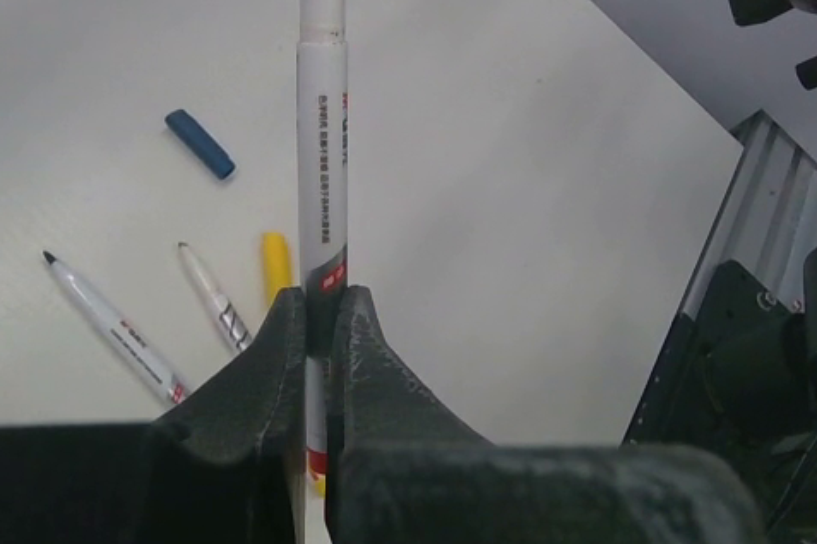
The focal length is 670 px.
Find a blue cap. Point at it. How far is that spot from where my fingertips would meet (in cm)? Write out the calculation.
Where the fingertips would meet: pixel (328, 302), depth ≈ 14.8 cm
Blue cap: pixel (187, 129), depth ≈ 33.5 cm
Forward = object depth - fingertip depth = 33.5 - 14.8 = 18.7 cm
Right of the fingertips ≈ -8.1 cm
Down from the fingertips ≈ -5.6 cm
Straight-line distance = √(forward² + right² + down²) = √(18.7² + (-8.1)² + (-5.6)²) = 21.1 cm
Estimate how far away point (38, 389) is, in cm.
26.0
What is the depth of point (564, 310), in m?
0.40
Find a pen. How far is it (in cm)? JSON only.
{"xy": [107, 320], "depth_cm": 27.8}
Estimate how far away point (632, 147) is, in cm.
50.3
